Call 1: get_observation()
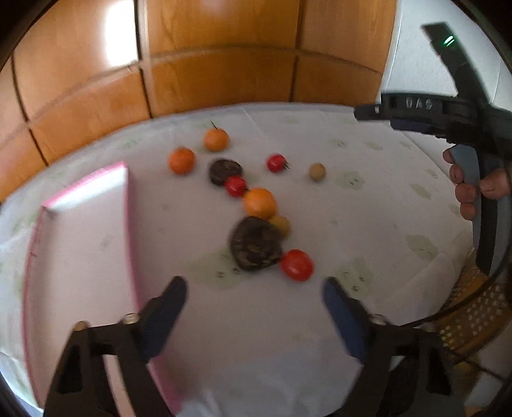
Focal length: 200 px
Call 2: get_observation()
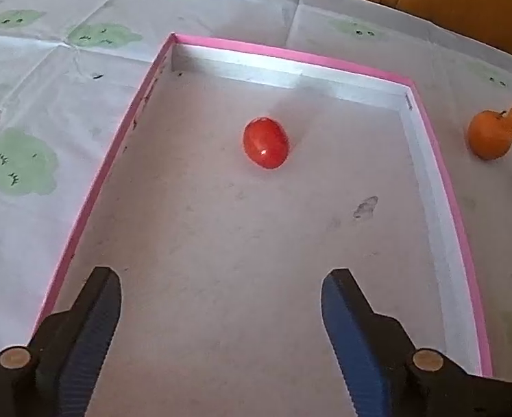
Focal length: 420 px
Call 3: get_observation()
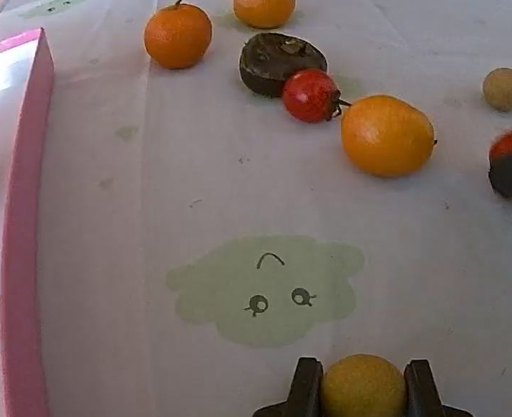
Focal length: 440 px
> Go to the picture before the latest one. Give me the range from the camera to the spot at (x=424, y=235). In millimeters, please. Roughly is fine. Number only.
239
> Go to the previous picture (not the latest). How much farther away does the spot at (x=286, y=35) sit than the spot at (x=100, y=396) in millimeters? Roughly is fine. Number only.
213
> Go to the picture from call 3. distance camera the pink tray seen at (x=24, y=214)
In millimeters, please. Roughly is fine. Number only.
153
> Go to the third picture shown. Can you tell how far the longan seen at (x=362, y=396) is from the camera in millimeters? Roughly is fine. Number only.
97
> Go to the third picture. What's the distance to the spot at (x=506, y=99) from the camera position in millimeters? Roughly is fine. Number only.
216
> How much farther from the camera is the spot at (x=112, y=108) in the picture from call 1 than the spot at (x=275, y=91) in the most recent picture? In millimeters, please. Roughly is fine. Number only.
102
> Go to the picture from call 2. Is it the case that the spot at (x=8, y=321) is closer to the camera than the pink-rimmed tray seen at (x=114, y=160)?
Yes.
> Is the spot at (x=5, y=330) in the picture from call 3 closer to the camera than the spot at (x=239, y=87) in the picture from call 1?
Yes.
